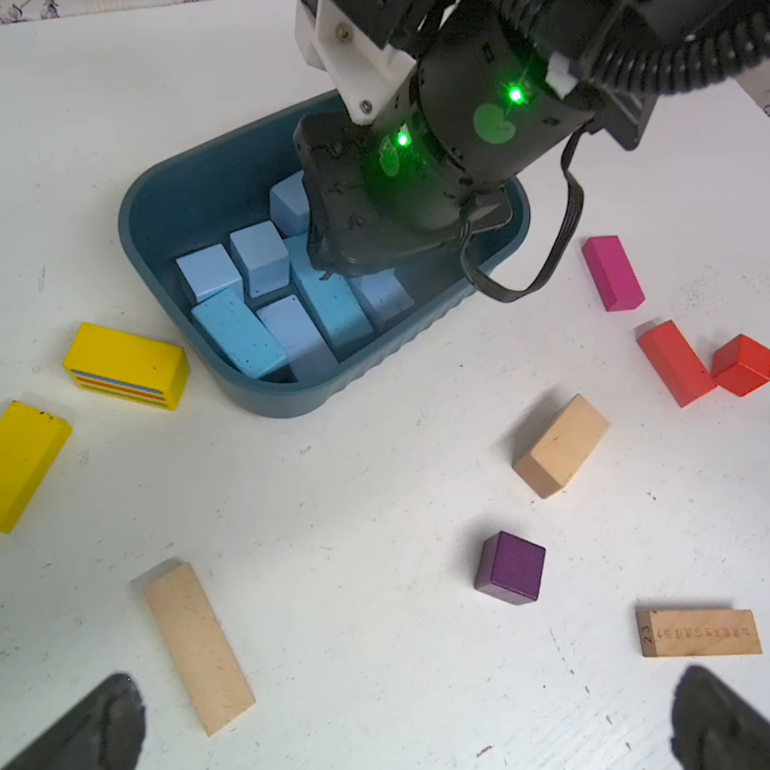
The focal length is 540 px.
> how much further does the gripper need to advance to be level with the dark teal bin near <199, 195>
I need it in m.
In the gripper's forward direction, the gap from the tips to the dark teal bin near <199, 195> measures 0.300 m.
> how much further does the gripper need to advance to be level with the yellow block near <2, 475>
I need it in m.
In the gripper's forward direction, the gap from the tips to the yellow block near <2, 475> measures 0.169 m.
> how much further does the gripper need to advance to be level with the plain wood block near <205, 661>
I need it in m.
In the gripper's forward direction, the gap from the tips to the plain wood block near <205, 661> measures 0.119 m.
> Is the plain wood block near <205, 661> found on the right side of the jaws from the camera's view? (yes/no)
no
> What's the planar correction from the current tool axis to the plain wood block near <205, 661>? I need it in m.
The alignment correction needed for the plain wood block near <205, 661> in the gripper's frame is 0.102 m to the left and 0.143 m down.
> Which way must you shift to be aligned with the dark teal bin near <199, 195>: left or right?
To bring the tool in line with the dark teal bin near <199, 195>, nudge it left.
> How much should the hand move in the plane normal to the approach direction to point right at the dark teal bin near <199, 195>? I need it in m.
To center the dark teal bin near <199, 195> on the tool axis, the gripper moves 0.136 m to the left and 0.037 m up.
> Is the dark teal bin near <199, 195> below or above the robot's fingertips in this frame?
The dark teal bin near <199, 195> appears above the robot's fingertips in the frame.
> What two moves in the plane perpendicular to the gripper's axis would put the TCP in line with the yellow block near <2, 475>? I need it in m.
To center the yellow block near <2, 475> on the tool axis, the gripper moves 0.212 m to the left and 0.074 m down.
